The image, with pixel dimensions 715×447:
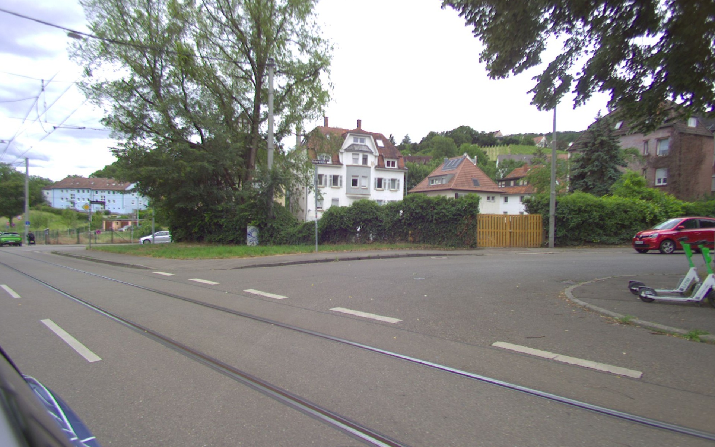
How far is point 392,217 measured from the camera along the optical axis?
66.0 ft

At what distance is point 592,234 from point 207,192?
70.6 ft

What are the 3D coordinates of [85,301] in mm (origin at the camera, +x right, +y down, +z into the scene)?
(-5606, 1626, 7809)

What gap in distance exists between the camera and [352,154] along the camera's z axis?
4996cm

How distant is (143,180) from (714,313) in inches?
944

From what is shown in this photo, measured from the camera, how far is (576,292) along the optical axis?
26.9ft

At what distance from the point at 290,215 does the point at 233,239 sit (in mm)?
3796

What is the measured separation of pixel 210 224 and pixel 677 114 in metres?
22.1

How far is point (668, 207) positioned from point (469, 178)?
131ft

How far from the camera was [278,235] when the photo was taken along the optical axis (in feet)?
70.2

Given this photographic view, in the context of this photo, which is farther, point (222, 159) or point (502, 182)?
point (502, 182)

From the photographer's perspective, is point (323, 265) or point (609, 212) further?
point (609, 212)

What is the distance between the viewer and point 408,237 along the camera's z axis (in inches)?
790

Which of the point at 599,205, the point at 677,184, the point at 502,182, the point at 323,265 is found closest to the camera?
the point at 323,265

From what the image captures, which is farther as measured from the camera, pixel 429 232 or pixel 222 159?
pixel 222 159

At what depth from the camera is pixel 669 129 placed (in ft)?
127

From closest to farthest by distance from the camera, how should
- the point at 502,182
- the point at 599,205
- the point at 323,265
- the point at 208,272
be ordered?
the point at 208,272, the point at 323,265, the point at 599,205, the point at 502,182

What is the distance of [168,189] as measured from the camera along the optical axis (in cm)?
2458

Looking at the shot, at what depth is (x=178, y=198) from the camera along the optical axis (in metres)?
21.7

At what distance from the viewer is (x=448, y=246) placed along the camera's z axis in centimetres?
1973

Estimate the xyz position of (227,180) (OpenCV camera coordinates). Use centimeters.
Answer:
(-825, -268, 2466)

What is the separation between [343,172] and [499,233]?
106 feet

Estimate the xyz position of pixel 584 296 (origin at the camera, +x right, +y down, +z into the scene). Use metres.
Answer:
(4.77, 1.48, 7.63)
